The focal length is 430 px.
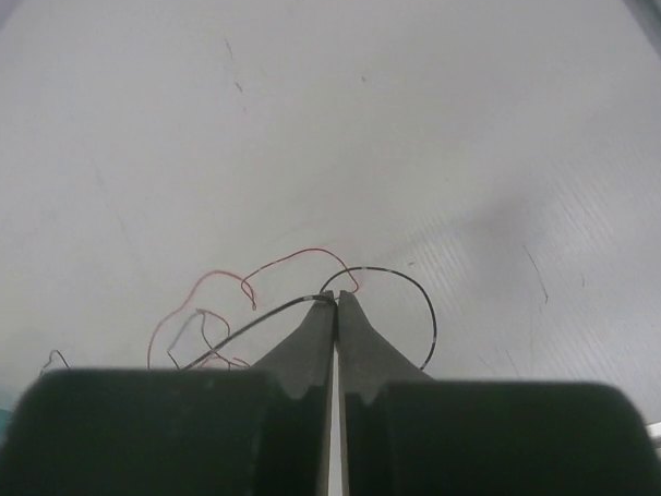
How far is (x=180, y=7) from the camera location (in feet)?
1.630

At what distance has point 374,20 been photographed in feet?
1.327

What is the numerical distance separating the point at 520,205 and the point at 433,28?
179 millimetres

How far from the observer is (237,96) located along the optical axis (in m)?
0.466

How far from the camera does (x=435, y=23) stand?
15.03 inches

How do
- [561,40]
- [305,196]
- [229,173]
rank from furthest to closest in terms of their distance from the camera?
1. [229,173]
2. [305,196]
3. [561,40]

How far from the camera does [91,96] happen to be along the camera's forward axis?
0.553 m

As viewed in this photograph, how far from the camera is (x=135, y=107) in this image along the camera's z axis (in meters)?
0.523

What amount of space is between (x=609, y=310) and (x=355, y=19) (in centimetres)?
34.6

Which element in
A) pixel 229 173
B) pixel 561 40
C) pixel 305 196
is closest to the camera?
pixel 561 40

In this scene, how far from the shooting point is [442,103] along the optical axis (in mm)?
379

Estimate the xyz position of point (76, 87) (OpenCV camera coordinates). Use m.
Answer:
(-0.333, -0.211, 0.563)

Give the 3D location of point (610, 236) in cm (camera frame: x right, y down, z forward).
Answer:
(22.1, -1.0, 32.8)

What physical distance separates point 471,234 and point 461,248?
1.4 centimetres

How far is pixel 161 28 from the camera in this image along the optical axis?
0.507 meters

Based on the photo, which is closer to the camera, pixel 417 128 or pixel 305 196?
pixel 417 128

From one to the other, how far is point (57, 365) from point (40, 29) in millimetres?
458

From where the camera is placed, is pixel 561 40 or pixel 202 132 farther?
pixel 202 132

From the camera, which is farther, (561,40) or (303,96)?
(303,96)

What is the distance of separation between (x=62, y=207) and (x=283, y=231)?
34.2 centimetres

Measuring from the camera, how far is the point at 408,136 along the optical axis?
0.390 meters

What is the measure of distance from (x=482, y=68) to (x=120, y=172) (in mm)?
433

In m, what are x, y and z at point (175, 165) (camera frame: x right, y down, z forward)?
(-0.181, -0.097, 0.500)
